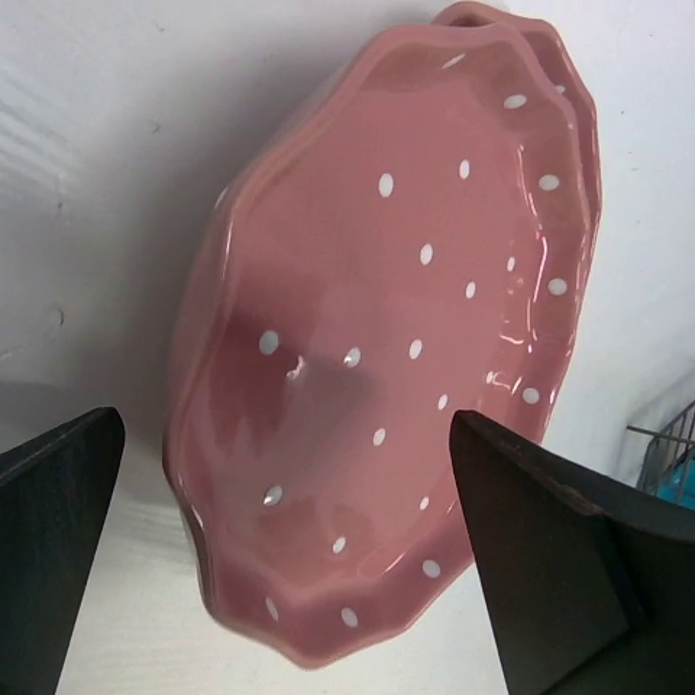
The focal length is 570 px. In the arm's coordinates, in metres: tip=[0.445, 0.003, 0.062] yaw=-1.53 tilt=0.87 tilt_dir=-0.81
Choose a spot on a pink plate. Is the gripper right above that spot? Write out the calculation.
Pink plate: at (388, 278)
Where the gripper would land: (205, 378)
Error right in the image ~ 0.069 m
Error up in the image ~ 0.024 m
Image right, in the arm's axes = (cos(yaw), sin(yaw)) = (cos(-1.53), sin(-1.53)) = (0.041, -0.999)
Image up, in the arm's axes = (-sin(yaw), cos(yaw)) = (0.999, 0.041)
Move = error right * image right + error up * image up = 0.069 * (0.041, -0.999) + 0.024 * (0.999, 0.041) = (0.027, -0.068) m
Target = tip + move = (0.445, 0.003) + (0.027, -0.068) = (0.472, -0.065) m
Distance to move = sqrt(0.027**2 + (-0.068)**2) = 0.073 m
Lined up (within 0.02 m)? 0.073 >= 0.02, so no
